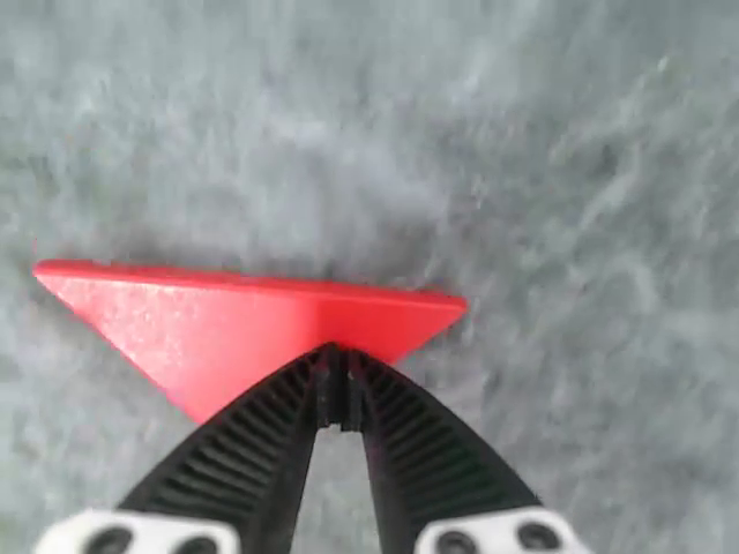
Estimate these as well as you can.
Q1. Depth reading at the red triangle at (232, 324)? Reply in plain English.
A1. Its depth is about 11.3 cm.

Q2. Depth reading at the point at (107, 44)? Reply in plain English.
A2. Its depth is about 10.4 cm.

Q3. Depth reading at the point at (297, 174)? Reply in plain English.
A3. Its depth is about 11.2 cm.

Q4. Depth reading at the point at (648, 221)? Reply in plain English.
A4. Its depth is about 11.3 cm.

